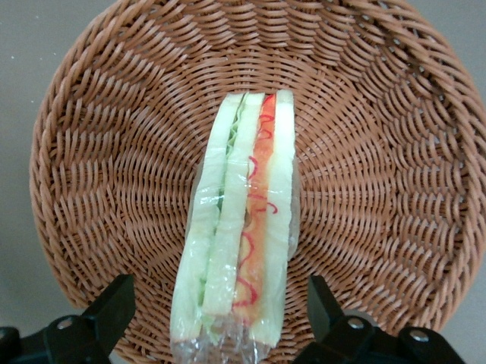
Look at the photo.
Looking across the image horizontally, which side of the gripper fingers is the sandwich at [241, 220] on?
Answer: Right.
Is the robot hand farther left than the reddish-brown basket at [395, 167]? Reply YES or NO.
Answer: YES.
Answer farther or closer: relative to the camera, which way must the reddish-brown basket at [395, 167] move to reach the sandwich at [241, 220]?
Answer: Closer.
